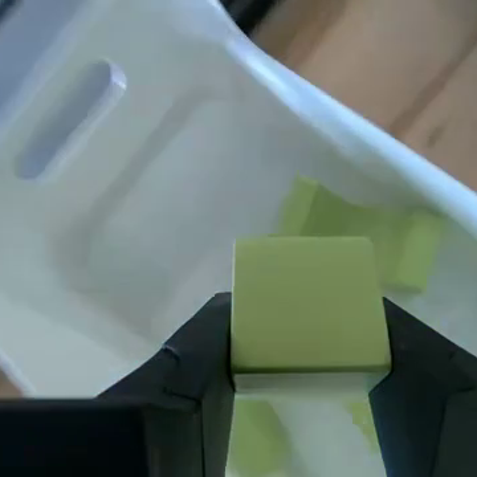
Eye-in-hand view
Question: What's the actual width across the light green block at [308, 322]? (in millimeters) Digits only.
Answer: 30

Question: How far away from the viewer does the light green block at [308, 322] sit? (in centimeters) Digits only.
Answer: 8

